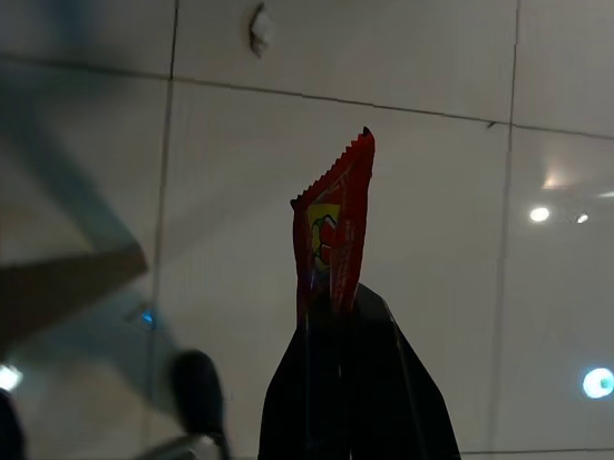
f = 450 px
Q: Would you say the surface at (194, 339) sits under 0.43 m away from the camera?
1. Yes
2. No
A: 2.
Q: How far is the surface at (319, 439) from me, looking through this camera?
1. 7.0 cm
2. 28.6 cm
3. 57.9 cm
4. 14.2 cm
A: 1.
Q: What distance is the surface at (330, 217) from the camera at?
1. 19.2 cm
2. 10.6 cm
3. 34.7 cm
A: 2.
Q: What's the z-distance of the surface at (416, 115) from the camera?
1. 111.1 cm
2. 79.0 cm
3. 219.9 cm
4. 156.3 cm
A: 2.
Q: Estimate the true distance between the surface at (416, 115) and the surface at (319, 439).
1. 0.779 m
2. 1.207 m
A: 1.
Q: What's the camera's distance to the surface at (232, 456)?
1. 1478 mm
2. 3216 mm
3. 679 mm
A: 3.
